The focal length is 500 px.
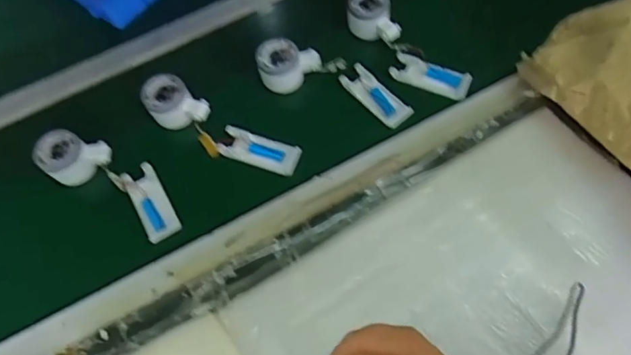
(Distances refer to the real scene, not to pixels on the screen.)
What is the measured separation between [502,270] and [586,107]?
20.9cm

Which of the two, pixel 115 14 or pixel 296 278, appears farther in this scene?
pixel 115 14

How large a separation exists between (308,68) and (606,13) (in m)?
0.37

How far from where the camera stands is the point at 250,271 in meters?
0.60

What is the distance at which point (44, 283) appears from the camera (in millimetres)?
782

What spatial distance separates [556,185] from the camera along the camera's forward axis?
1.995ft

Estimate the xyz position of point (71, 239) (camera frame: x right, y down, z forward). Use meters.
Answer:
(-0.386, 0.097, 0.795)

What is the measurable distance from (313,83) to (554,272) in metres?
0.40

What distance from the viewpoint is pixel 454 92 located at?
0.67 metres

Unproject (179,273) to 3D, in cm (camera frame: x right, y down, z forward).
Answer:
(-16.3, 11.5, 60.4)

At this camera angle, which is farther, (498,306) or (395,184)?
(395,184)

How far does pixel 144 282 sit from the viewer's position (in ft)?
1.98

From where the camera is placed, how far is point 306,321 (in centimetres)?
58.3

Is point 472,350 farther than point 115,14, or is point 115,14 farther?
point 115,14

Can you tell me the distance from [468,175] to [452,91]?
0.397ft

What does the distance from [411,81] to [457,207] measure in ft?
0.63

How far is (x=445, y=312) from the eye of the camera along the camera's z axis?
567 mm

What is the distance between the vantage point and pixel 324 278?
0.60 m

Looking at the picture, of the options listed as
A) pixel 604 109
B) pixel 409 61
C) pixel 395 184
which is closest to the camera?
pixel 604 109

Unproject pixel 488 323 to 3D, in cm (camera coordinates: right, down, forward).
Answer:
(19.2, 16.2, 55.2)

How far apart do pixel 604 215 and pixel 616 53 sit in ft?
0.63

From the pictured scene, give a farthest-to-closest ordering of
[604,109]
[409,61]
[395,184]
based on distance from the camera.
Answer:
[409,61] → [395,184] → [604,109]

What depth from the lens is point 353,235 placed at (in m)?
0.61
